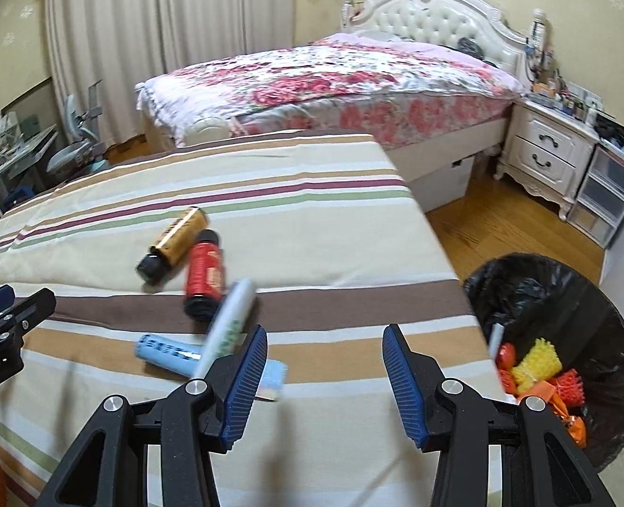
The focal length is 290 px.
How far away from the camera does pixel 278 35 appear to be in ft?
8.013

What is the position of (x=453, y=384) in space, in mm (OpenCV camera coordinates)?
(41, 38, 72)

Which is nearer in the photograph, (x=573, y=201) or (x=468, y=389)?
(x=468, y=389)

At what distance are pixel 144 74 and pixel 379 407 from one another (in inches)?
115.60

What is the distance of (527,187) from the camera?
1330mm

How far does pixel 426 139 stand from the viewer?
36.51 inches

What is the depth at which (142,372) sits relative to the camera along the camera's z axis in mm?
143

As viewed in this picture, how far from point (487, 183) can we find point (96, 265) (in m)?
1.809

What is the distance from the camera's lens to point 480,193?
1385 mm

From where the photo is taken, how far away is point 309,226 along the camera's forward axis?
0.226m

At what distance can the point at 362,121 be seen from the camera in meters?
0.717

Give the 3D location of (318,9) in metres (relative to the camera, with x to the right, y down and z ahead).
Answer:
(0.034, -2.654, 2.340)

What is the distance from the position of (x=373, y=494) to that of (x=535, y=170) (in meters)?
1.773

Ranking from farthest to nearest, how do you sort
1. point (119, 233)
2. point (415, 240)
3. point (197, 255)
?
point (119, 233) → point (415, 240) → point (197, 255)

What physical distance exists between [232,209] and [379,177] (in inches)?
5.60

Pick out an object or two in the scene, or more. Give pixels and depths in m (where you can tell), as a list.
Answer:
- red bottle [204, 273]: 0.168 m
- white tube [230, 327]: 0.146 m
- blue tube [168, 354]: 0.141 m
- yellow bottle [179, 237]: 0.203 m
- lined bin [608, 332]

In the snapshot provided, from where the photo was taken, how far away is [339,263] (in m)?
0.196

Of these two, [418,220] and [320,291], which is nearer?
[320,291]
